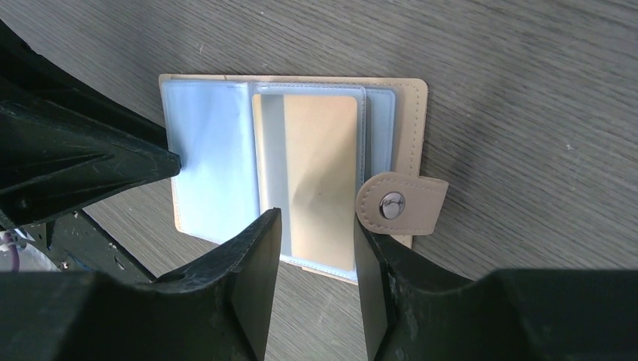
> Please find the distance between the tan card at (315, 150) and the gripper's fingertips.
~3.2 centimeters
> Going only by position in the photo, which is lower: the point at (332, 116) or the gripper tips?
the gripper tips
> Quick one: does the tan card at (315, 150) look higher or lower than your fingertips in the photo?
higher
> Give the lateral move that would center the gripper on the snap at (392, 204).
right by 3.1 centimeters
